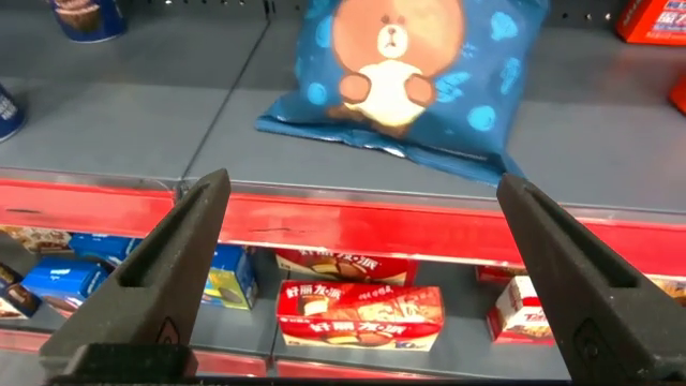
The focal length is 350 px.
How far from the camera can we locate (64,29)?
40.4 cm

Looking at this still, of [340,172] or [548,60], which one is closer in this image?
[340,172]

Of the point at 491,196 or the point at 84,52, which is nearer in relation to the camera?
the point at 491,196

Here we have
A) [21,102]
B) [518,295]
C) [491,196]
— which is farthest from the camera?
[518,295]

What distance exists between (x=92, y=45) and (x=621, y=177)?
21.77 inches

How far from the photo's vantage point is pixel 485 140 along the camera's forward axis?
24.8cm

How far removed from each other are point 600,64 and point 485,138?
24.6cm

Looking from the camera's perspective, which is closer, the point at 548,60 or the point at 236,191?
the point at 236,191

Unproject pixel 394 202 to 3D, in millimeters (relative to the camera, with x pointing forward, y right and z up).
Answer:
(252, 38, -6)

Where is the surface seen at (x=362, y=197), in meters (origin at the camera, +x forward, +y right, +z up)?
(0.252, 0.015, -0.003)

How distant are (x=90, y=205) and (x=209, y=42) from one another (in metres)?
0.24

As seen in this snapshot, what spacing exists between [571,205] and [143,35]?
48.5 centimetres

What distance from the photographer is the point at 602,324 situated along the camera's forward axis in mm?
73

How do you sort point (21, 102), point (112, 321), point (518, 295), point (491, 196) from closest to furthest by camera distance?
point (112, 321)
point (491, 196)
point (21, 102)
point (518, 295)

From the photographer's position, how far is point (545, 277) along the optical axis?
0.10 m

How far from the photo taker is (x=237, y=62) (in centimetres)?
37.6

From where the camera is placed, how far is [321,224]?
0.856 feet

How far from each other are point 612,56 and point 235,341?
2.157 ft

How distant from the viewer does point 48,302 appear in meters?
0.55

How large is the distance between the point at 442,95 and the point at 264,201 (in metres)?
0.15

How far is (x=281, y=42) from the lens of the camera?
40.5 cm

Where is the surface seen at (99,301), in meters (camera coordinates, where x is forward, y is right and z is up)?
(0.070, -0.049, -0.022)

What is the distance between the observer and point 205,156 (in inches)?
10.89
